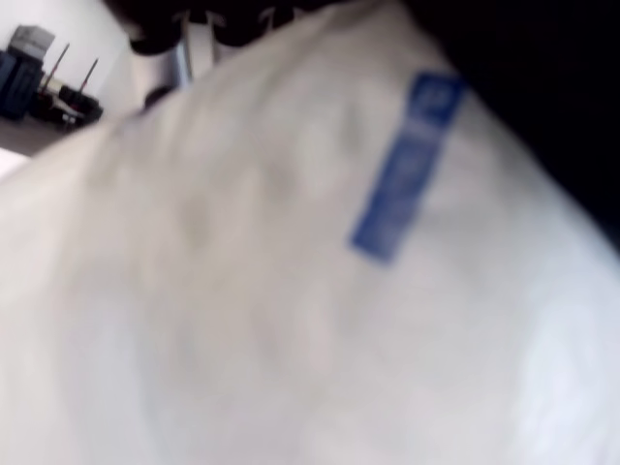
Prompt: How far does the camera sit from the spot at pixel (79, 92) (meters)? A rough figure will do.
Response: Around 5.44 m.

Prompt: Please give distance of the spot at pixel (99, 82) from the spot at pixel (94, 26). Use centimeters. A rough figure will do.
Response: Around 102 cm.

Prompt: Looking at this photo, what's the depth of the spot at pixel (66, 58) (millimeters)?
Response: Around 4895 mm.

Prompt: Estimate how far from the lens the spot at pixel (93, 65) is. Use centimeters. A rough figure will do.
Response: Around 540 cm.

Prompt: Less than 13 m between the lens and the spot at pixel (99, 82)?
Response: Yes.

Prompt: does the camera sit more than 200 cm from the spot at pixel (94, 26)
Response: Yes.

